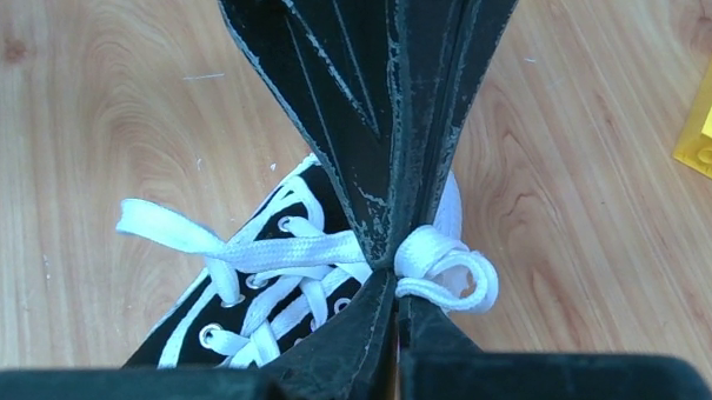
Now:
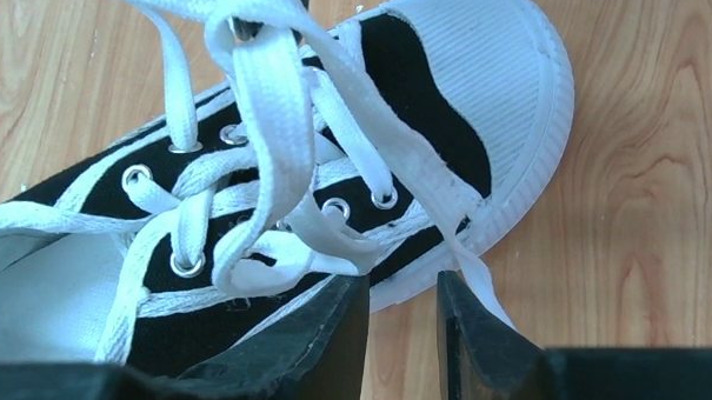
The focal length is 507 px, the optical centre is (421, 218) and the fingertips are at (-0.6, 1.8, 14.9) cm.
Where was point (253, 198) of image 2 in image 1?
[297, 316]
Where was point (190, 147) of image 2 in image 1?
[237, 300]
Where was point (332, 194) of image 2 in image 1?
[337, 296]
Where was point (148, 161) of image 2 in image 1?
[215, 319]
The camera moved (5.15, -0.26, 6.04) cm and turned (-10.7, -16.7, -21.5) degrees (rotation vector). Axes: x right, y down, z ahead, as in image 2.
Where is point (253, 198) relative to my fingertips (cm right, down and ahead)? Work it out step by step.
Same point in image 1: (297, 316)
Lens distortion: small
Without the rotation = (297, 316) rotated by (10.7, 16.7, 21.5) degrees = (436, 197)
Disparity in x = 436 − 253 = 183 px
Pixels from centre = 436 − 421 = 15 px
Depth = (focal length × move right − pixels from centre × move ahead) / disparity = (507 × 5.15 − 15 × 6.04) / 183 = (2611.05 − 90.6) / 183 = 2520.45 / 183 = 13.8 cm
Right of the camera = (x − centre x) × depth / focal length = (253 − 421) × 13.8 / 507 = -4.6 cm
Down from the camera = (y − centre y) × depth / focal length = (198 − 218) × 13.8 / 507 = -0.5 cm
Offset = (right, down, depth) − fingertips = (-4.6, -0.5, 13.8) − (-0.6, 1.8, 14.9) = (-4.0, -2.3, -1.1) cm
Between the fingers? no
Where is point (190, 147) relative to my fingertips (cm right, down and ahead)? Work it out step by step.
Same point in image 1: (237, 300)
Lens distortion: small
Without the rotation = (237, 300) rotated by (10.7, 16.7, 21.5) degrees = (391, 162)
Disparity in x = 391 − 190 = 201 px
Pixels from centre = 391 − 421 = -30 px
Depth = (focal length × move right − pixels from centre × move ahead) / disparity = (507 × 5.15 − (-30) × 6.04) / 201 = (2611.05 − (-181.2)) / 201 = 2792.25 / 201 = 13.9 cm
Right of the camera = (x − centre x) × depth / focal length = (190 − 421) × 13.9 / 507 = -6.3 cm
Down from the camera = (y − centre y) × depth / focal length = (147 − 218) × 13.9 / 507 = -1.9 cm
Offset = (right, down, depth) − fingertips = (-6.3, -1.9, 13.9) − (-0.6, 1.8, 14.9) = (-5.7, -3.7, -1.0) cm
Between the fingers? no
